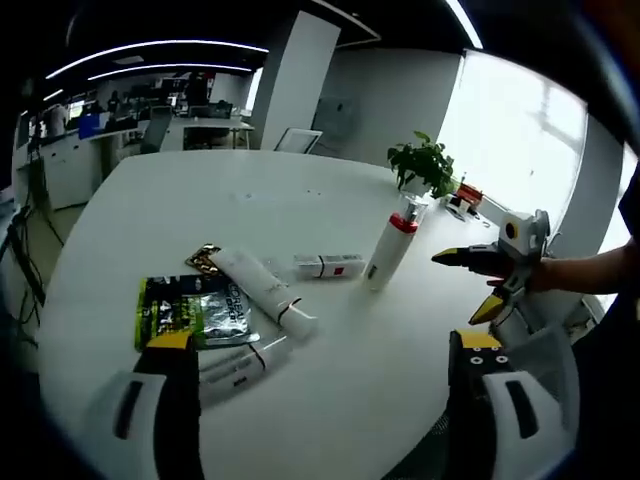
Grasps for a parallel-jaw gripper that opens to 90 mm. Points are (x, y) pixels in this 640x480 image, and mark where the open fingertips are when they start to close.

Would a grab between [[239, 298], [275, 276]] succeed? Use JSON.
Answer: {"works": true}

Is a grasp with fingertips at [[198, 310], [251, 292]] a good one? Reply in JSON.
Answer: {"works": false, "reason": "finger_hits_object"}

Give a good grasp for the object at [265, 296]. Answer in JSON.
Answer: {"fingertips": [[242, 312], [288, 282]]}

